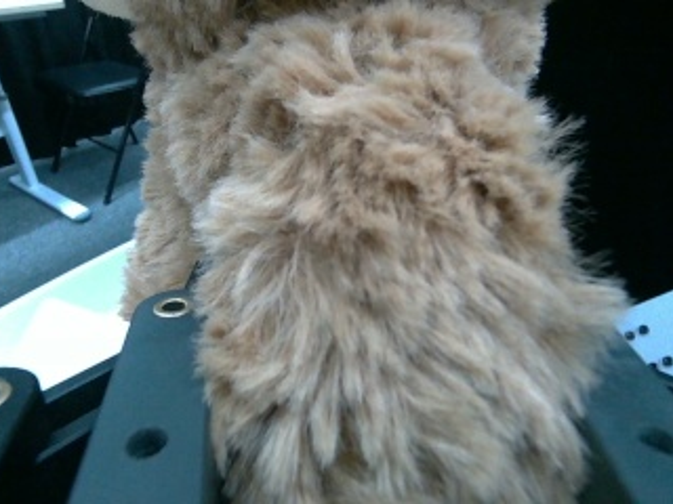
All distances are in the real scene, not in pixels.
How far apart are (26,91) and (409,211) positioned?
225.0 cm

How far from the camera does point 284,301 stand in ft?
0.205

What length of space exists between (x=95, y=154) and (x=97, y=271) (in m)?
2.197

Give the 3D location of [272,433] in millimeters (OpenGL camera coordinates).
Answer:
(-8, -24, -60)

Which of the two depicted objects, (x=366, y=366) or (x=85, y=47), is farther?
(x=85, y=47)

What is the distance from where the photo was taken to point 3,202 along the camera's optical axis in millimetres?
1748

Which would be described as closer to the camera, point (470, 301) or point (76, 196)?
point (470, 301)

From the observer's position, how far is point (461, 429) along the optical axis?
0.058m

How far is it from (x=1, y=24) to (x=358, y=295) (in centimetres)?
219.3

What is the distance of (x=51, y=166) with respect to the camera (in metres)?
1.988

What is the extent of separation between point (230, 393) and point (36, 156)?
2.316 metres

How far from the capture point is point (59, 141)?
6.500ft

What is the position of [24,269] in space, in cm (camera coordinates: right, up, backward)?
(-101.8, -5.8, -142.7)

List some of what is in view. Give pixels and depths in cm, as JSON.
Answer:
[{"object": "fur", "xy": [371, 274], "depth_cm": 6.1}]

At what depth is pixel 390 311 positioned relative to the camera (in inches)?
2.39

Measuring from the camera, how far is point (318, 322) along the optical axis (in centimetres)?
6.1

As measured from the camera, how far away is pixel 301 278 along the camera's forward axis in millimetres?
63

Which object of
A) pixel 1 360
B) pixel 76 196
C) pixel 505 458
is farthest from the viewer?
pixel 76 196
